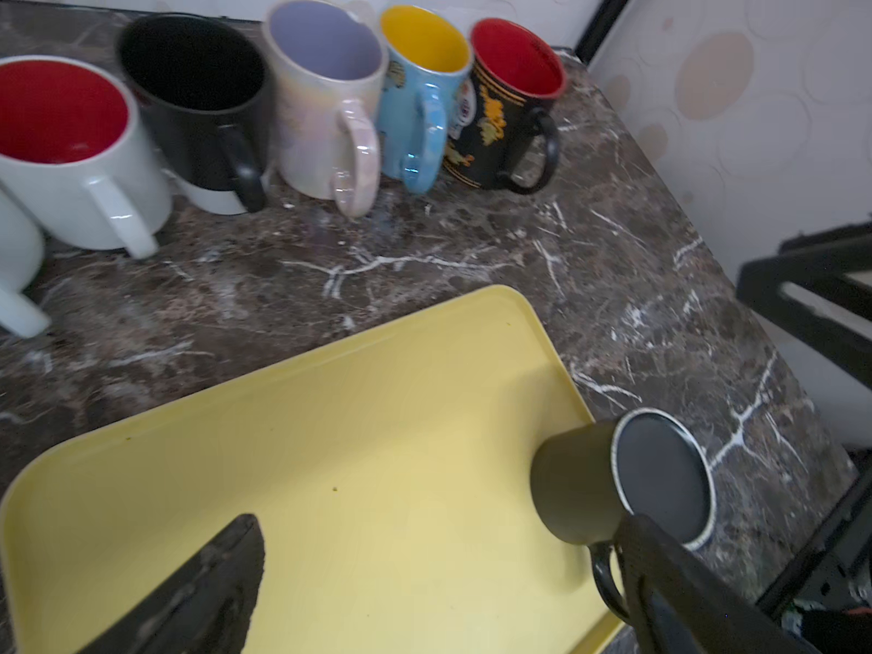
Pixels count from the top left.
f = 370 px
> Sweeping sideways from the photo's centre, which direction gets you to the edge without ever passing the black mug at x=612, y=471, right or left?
Left.
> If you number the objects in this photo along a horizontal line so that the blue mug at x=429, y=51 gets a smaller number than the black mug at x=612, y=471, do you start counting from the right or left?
Left.
